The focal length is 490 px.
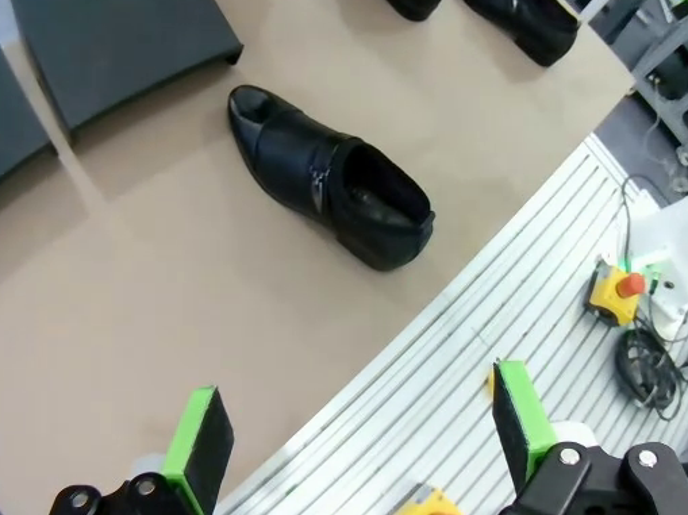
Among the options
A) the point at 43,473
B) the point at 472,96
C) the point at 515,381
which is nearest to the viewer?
the point at 515,381

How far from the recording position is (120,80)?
45.5 centimetres

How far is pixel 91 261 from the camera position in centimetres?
45.9

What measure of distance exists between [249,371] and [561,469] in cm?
41.3

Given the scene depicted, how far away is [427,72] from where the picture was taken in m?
0.657

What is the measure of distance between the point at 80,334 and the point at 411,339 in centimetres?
43.3

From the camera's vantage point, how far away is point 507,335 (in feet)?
2.374

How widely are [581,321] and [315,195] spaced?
55.1 cm

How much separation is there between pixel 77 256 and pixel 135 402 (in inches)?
6.30

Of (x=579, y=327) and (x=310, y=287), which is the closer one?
(x=310, y=287)

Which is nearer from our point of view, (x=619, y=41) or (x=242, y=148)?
(x=242, y=148)

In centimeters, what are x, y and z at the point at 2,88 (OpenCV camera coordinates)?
(-35.3, -17.1, 39.8)

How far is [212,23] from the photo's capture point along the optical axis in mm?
502

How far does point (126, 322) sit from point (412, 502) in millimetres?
408

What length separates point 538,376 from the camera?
0.717 metres

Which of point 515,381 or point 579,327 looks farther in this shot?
point 579,327

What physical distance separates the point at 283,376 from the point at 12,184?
36.5 centimetres

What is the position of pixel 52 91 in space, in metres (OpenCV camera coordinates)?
(-0.302, -0.169, 0.425)

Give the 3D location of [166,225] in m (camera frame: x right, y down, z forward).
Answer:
(-0.186, -0.033, 0.493)

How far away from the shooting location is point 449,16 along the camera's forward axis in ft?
2.332

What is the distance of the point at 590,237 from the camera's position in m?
0.830

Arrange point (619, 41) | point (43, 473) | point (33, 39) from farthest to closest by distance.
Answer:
point (619, 41), point (33, 39), point (43, 473)

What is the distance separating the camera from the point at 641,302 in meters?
0.797
